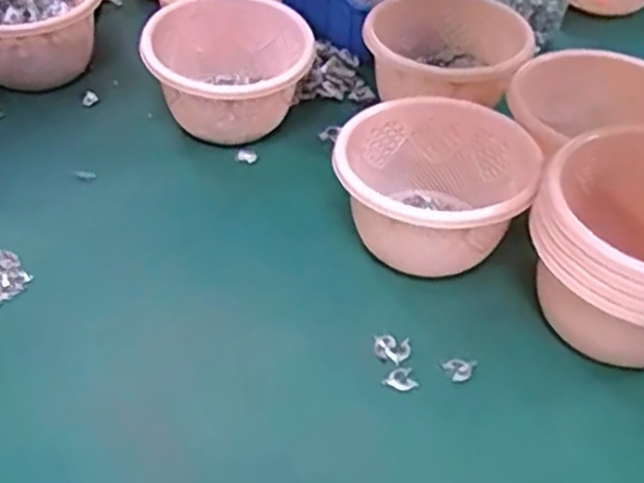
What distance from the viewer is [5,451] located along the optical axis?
45.9 cm

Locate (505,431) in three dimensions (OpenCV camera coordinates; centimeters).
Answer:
(12.0, 12.6, 49.0)

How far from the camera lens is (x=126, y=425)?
0.47 metres

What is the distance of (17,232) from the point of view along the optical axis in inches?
23.42

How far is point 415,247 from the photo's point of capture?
54.9 cm

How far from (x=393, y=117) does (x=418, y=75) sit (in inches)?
3.01

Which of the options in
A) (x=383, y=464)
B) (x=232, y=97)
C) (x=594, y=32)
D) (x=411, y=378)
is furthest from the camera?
(x=594, y=32)

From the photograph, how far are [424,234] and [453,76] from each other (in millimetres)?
186

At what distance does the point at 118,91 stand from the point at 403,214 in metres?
0.37

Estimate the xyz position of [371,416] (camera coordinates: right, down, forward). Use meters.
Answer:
(0.033, 0.117, 0.492)

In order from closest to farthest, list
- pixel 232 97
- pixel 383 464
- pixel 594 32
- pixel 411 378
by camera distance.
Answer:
pixel 383 464
pixel 411 378
pixel 232 97
pixel 594 32

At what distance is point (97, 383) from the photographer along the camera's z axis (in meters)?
0.49

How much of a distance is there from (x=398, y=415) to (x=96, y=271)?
25.7 centimetres

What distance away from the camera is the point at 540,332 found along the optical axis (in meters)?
0.55

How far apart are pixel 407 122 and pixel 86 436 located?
347mm

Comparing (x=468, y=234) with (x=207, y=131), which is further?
(x=207, y=131)

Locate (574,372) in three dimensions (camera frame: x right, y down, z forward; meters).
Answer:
(0.178, 0.093, 0.529)

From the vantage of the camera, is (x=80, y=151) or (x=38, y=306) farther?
(x=80, y=151)

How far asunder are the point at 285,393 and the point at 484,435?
0.439 ft

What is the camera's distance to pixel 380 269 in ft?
1.91

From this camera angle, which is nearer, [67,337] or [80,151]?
[67,337]

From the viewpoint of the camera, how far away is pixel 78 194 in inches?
24.65

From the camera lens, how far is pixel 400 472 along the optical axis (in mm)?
465
